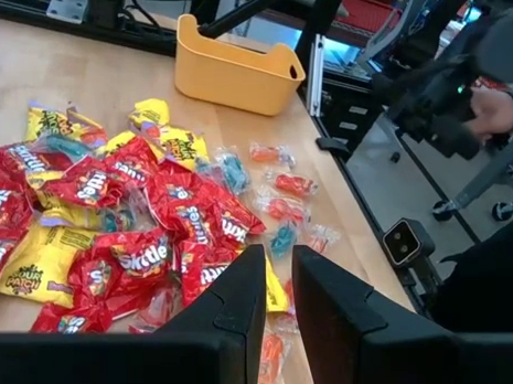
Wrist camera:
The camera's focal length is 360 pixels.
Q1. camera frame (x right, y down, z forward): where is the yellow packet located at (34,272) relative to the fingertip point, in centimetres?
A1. [-18.0, 4.0, 16.8]

